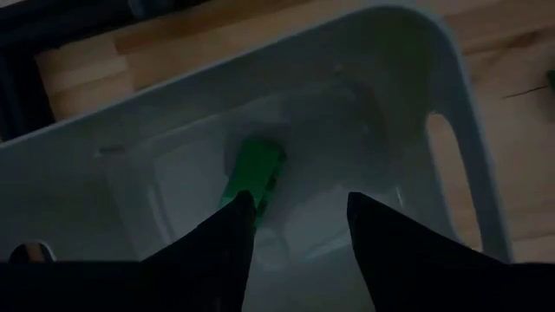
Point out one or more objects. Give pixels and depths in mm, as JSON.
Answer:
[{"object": "light wooden table", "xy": [199, 31], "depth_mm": 167}, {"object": "single green brick", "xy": [252, 172], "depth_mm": 141}, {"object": "pale plastic bin", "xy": [451, 103], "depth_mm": 90}]

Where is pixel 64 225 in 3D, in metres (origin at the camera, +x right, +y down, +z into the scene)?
(-0.115, 0.036, 0.149)

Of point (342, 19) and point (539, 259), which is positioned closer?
point (342, 19)

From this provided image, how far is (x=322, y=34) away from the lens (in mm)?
90

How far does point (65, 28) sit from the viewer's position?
0.520 feet

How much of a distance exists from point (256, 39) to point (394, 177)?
0.376 feet

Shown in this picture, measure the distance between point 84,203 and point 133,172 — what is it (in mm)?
32

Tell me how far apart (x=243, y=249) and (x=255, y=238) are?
10.2 centimetres

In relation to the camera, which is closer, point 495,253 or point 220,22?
point 495,253

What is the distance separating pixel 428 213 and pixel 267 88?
0.107 m

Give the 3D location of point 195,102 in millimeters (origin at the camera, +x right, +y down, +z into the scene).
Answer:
(-43, -28, 142)

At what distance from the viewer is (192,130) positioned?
17.4 centimetres

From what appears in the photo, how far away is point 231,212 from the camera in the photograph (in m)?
0.084

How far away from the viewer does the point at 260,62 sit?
0.103 metres

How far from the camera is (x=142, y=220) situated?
18.6 cm

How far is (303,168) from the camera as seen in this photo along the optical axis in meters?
0.171

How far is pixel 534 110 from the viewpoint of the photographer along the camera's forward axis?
0.511 feet
